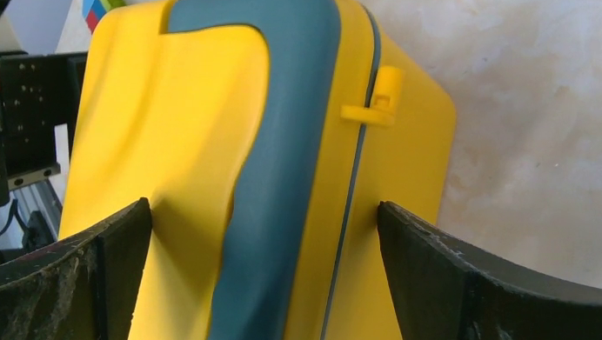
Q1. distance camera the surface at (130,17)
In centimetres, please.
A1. 16.1 centimeters

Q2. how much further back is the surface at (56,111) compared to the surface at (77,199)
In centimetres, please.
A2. 6.2 centimeters

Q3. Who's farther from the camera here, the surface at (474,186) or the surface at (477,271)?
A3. the surface at (474,186)

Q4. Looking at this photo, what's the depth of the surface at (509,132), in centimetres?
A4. 21.4 centimeters

